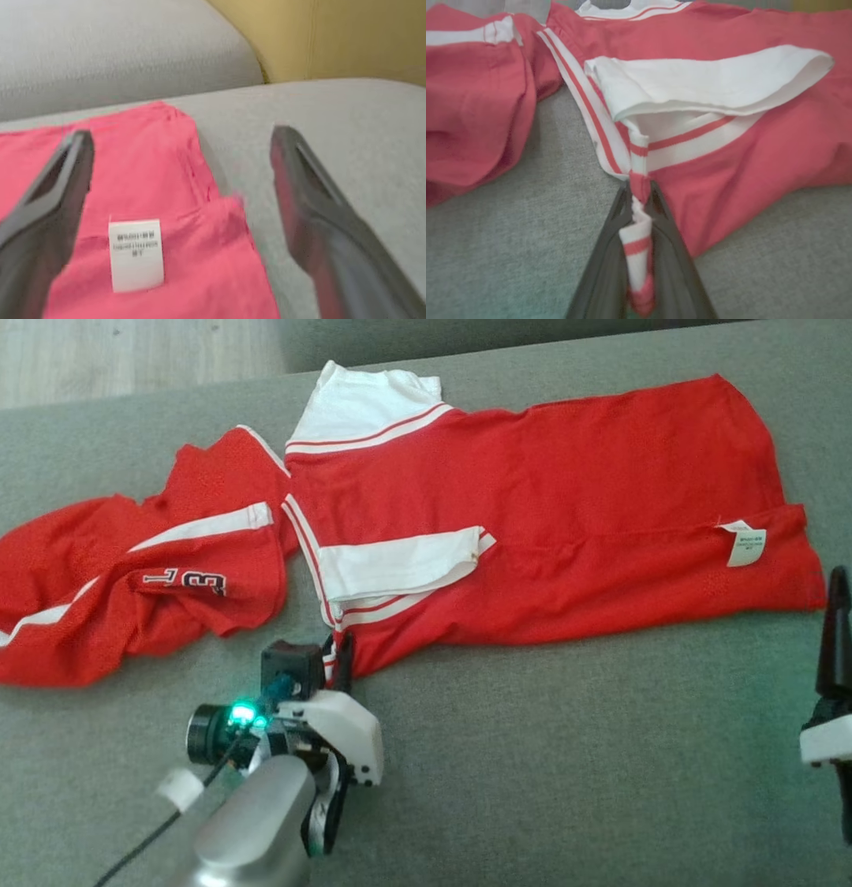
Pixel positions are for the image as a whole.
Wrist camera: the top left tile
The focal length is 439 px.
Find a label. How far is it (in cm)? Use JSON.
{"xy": [137, 254], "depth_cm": 21.4}
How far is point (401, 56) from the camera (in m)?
0.568
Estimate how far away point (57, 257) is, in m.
0.085
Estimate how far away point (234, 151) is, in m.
0.332
